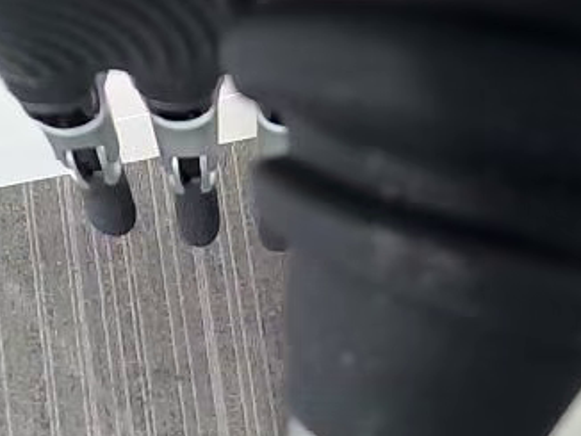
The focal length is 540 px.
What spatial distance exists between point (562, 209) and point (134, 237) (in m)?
0.621

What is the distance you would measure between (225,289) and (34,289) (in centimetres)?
23.0

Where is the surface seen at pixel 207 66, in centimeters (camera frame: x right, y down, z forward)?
(-1.6, -2.8, 10.5)

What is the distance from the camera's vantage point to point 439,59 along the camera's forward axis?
0.165 ft

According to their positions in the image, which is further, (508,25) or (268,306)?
(268,306)

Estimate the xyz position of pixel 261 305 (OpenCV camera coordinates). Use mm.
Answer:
(-33, 99, 603)

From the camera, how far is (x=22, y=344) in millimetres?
604

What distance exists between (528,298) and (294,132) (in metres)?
0.028

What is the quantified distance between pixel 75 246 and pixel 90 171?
52.4 cm

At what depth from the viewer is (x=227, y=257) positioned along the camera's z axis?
2.040ft

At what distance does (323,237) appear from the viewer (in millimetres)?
54

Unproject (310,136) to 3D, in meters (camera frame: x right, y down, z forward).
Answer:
(0.002, -0.008, 0.057)

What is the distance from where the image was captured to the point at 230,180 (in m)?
0.647

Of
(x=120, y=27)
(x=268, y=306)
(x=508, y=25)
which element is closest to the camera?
(x=508, y=25)

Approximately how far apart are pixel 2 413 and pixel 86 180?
0.556m

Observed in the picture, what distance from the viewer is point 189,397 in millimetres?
577

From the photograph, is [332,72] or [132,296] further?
[132,296]

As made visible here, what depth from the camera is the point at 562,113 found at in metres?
0.050

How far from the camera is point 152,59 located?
0.101 m

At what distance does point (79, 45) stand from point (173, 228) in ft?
1.799

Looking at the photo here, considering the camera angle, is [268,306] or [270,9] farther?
[268,306]

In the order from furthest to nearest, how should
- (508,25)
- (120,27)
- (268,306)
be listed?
(268,306) > (120,27) > (508,25)

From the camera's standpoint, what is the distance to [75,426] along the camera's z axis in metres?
0.573
